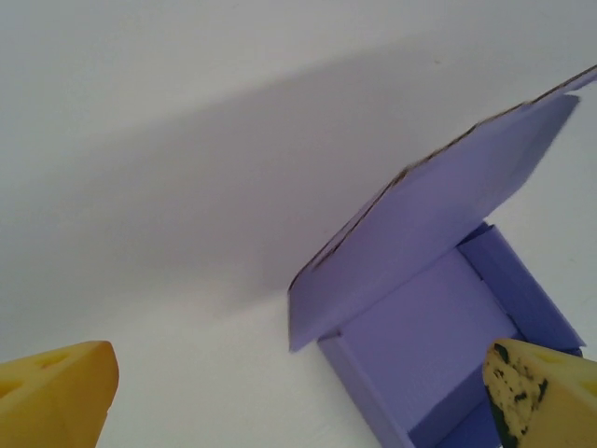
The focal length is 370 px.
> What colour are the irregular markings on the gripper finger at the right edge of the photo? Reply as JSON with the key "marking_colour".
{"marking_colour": "black"}
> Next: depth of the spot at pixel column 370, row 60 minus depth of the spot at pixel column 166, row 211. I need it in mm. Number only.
99
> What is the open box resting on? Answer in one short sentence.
The box is resting on a plain white surface.
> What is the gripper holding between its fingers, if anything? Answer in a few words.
Nothing
